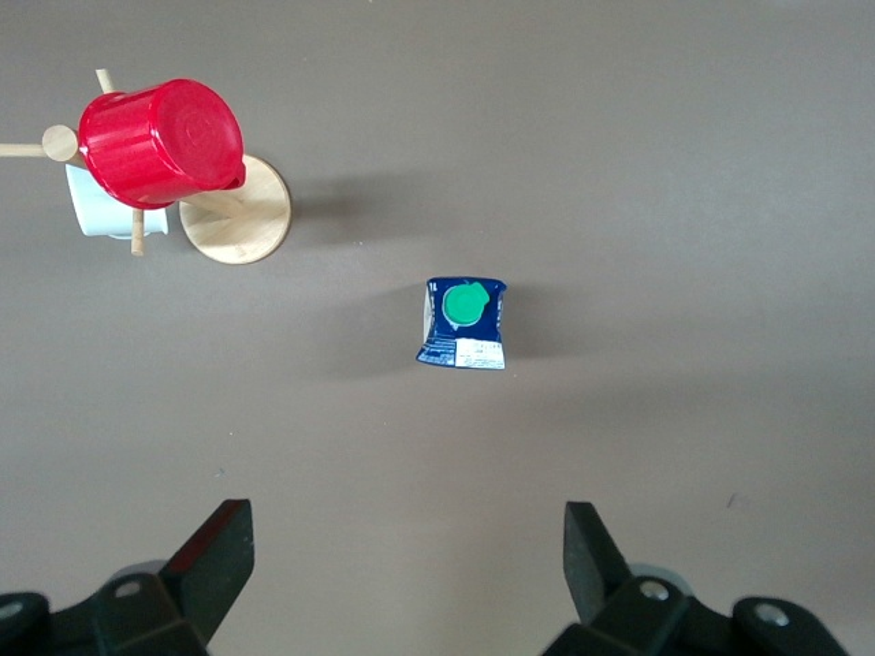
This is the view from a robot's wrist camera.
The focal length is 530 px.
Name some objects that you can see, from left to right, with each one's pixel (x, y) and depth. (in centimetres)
- white mug: [97, 213], 43.3 cm
- red mug: [160, 145], 30.6 cm
- wooden mug rack: [244, 224], 59.3 cm
- blue snack packet: [462, 316], 41.4 cm

